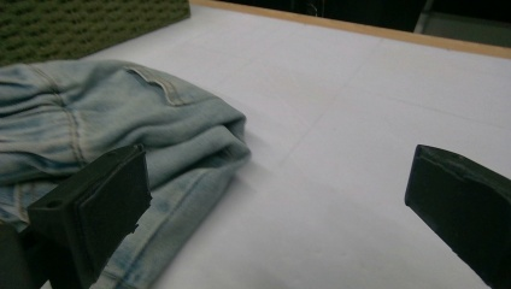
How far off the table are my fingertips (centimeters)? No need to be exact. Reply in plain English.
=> The drop is 7 centimeters.
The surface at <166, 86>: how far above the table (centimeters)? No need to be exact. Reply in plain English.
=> It's 4 centimeters up.
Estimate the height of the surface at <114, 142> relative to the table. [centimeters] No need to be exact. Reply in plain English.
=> Its height is 4 centimeters.
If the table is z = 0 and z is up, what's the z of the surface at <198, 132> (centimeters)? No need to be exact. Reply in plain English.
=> Its height is 3 centimeters.
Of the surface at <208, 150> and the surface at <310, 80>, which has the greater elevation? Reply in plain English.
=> The surface at <208, 150> is higher.
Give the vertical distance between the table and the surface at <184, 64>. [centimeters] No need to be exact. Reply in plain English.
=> Its height is 0 centimeters.
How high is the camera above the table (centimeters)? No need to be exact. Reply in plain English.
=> It's 15 centimeters up.
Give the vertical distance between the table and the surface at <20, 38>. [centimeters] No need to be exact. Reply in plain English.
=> It's 4 centimeters up.
